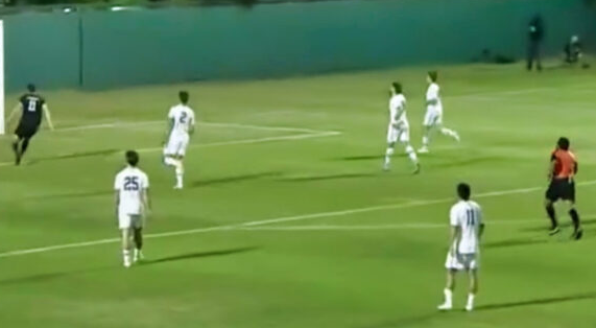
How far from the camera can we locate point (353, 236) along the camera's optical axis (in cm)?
3174

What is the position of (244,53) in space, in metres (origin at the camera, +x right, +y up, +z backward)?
(-1.62, 3.35, -67.70)

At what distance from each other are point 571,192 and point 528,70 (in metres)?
40.1

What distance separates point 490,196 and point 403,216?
3080mm

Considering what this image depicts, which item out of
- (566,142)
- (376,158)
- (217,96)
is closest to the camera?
(566,142)

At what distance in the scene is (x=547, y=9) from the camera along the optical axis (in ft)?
250

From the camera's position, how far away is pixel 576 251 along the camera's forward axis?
30161mm

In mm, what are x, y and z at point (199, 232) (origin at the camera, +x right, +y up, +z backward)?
(-1416, -986, -32184)

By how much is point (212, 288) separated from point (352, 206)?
28.8 feet

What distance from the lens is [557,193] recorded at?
30.6 metres

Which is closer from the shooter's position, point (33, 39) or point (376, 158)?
point (376, 158)

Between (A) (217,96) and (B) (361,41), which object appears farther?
(B) (361,41)

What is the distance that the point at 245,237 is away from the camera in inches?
1246

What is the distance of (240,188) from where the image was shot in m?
37.8

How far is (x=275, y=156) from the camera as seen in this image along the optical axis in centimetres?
4369

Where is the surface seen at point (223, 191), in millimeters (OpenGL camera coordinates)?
(-1242, -463, -37362)

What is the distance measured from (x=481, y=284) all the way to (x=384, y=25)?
44.7 m

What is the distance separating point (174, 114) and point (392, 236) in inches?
264

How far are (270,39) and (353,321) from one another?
44.3 metres

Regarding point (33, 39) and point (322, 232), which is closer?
point (322, 232)

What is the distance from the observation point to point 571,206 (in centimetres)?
3152

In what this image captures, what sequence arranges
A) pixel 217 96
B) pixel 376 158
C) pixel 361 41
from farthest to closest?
pixel 361 41 > pixel 217 96 > pixel 376 158

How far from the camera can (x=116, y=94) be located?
200 ft
